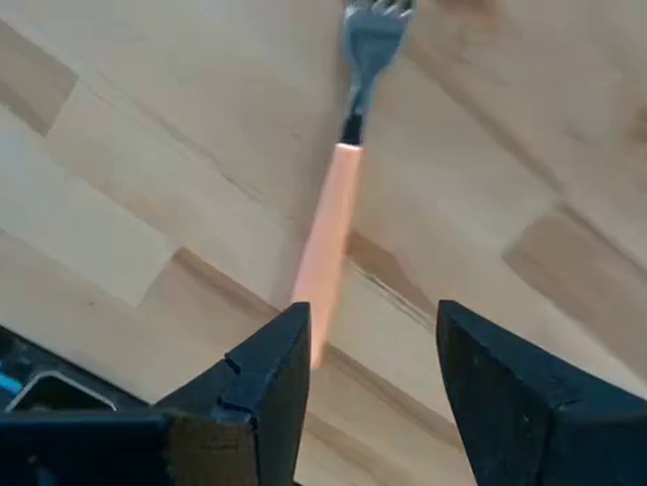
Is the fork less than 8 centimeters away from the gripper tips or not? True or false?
False.
